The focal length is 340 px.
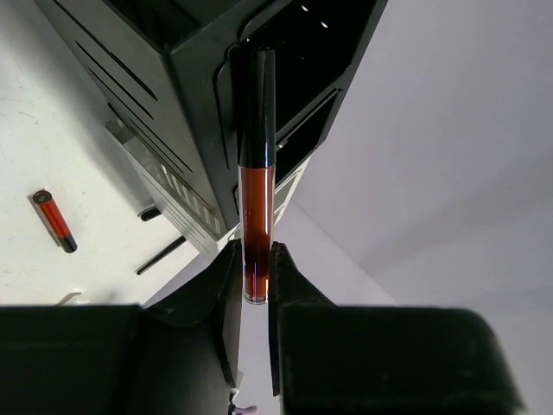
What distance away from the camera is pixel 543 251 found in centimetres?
49.6

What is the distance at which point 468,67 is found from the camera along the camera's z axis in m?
0.40

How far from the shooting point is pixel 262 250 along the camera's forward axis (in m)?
0.14

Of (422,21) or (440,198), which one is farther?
(440,198)

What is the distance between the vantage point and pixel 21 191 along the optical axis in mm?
250

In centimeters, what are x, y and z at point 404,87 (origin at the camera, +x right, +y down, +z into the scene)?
(19.4, -17.7, 48.5)

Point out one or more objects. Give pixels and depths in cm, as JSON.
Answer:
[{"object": "black organizer", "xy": [174, 104], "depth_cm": 9.5}, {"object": "thin lip stick", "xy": [256, 199], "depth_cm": 12.7}]

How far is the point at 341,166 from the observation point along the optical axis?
2.371 feet

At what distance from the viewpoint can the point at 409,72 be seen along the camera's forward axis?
0.46 meters

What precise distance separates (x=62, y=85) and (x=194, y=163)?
0.13m

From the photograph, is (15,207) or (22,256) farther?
(22,256)

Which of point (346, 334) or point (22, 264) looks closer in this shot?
point (346, 334)

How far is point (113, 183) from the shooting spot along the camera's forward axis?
33.7 centimetres

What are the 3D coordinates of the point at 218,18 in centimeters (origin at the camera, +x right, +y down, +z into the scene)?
(-1.1, -4.2, 7.3)

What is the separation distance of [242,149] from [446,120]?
447 mm

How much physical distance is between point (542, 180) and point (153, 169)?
46.8 cm

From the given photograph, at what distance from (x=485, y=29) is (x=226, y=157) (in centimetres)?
38.0

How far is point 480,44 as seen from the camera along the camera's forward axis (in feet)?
1.24
